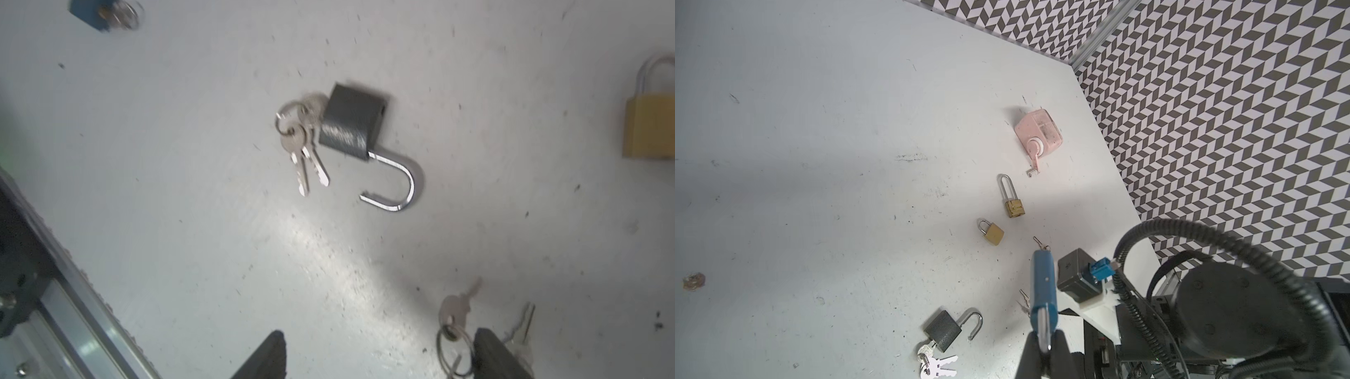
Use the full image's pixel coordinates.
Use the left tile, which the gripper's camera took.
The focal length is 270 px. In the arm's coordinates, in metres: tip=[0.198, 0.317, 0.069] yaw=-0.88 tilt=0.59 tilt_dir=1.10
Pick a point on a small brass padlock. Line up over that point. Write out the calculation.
Small brass padlock: pixel (663, 125)
Going straight down, the gripper lands at: (396, 303)
Error right in the picture: about 0.111 m
Error up in the picture: about 0.077 m
Picture right, in the arm's axes = (cos(yaw), sin(yaw)) = (cos(-0.88), sin(-0.88)) = (0.637, -0.771)
Picture up, in the arm's axes = (-sin(yaw), cos(yaw)) = (0.771, 0.637)
Move = error right * picture right + error up * picture up = 0.111 * (0.637, -0.771) + 0.077 * (0.771, 0.637) = (0.130, -0.037) m
Goal = tip + move = (0.198, 0.317) + (0.130, -0.037) = (0.328, 0.280) m
Distance to move = sqrt(0.130^2 + (-0.037)^2) = 0.135 m
Lined up before moving (within 0.02 m)? 0.135 >= 0.02, so no
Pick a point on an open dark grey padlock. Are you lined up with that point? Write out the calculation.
Open dark grey padlock: pixel (355, 116)
Going straight down, the gripper lands at: (396, 303)
Error right in the picture: about -0.017 m
Error up in the picture: about 0.091 m
Picture right, in the arm's axes = (cos(yaw), sin(yaw)) = (cos(-0.88), sin(-0.88)) = (0.637, -0.771)
Picture up, in the arm's axes = (-sin(yaw), cos(yaw)) = (0.771, 0.637)
Move = error right * picture right + error up * picture up = -0.017 * (0.637, -0.771) + 0.091 * (0.771, 0.637) = (0.059, 0.071) m
Goal = tip + move = (0.198, 0.317) + (0.059, 0.071) = (0.257, 0.388) m
Distance to move = sqrt(0.059^2 + 0.071^2) = 0.092 m
Lined up (within 0.02 m)? 0.092 >= 0.02, so no
